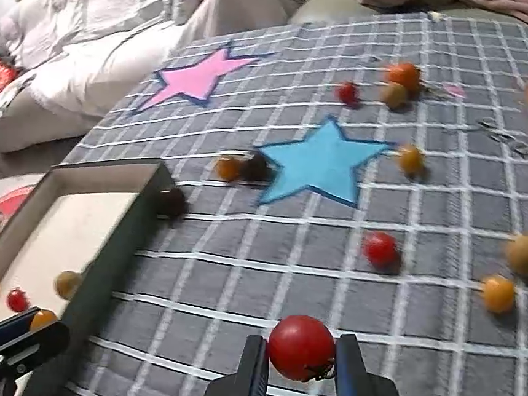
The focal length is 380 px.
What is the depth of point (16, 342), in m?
0.146
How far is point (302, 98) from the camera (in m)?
0.403
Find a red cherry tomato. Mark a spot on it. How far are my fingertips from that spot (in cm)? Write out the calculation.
Where the fingertips would meet: at (302, 357), depth ≈ 12.9 cm
Red cherry tomato: at (299, 344), depth ≈ 11.2 cm
Forward = object depth − fingertip depth = 11.2 − 12.9 = -1.7 cm
Right of the fingertips ≈ -0.1 cm
Down from the fingertips ≈ -0.9 cm
Straight-line distance = √(forward² + right² + down²) = √((-1.7)² + (-0.1)² + (-0.9)²) = 1.9 cm
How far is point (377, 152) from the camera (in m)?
0.316
